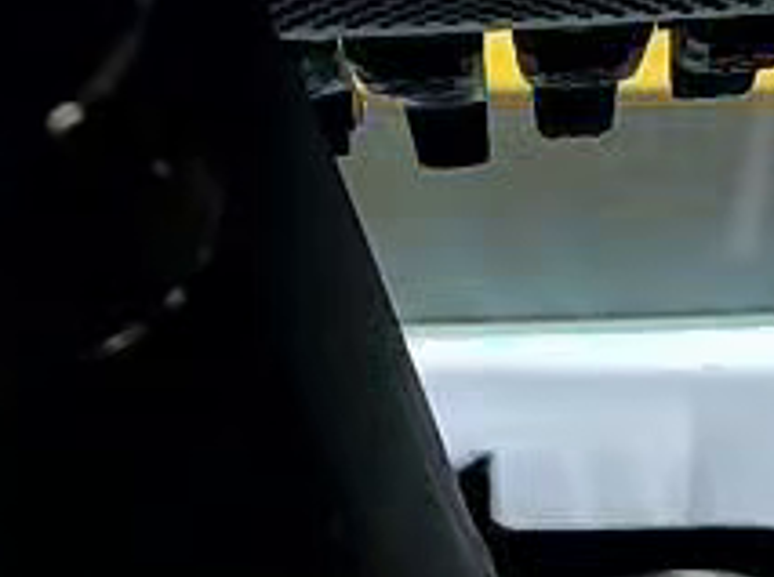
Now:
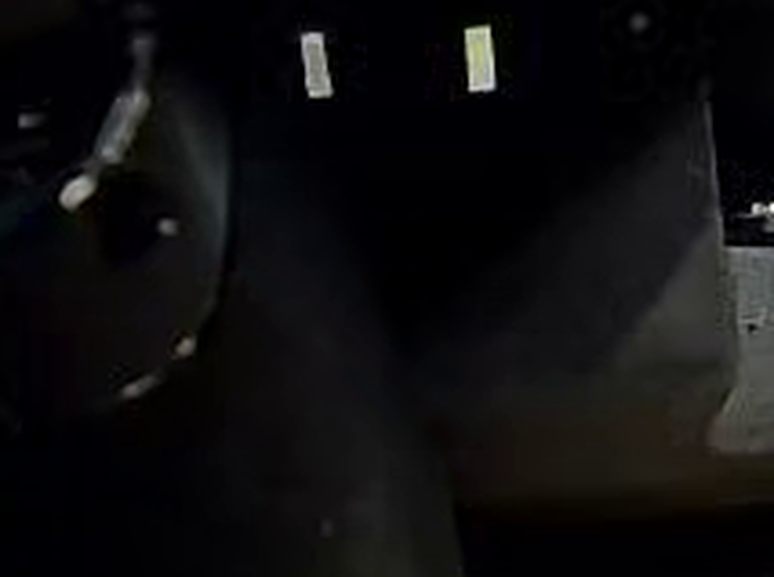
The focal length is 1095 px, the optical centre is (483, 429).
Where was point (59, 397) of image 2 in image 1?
on the gripper
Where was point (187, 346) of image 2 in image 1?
on the gripper
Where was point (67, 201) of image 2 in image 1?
on the gripper
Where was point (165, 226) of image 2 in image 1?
on the gripper
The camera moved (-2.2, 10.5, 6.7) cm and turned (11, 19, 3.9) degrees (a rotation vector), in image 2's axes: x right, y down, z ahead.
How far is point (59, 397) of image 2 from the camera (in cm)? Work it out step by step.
In image 1: it moves with the camera, so can't triangulate
Depth by eye ≈ 6.2 cm
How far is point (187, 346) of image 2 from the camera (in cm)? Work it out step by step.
In image 1: it moves with the camera, so can't triangulate
Depth by eye ≈ 6.5 cm
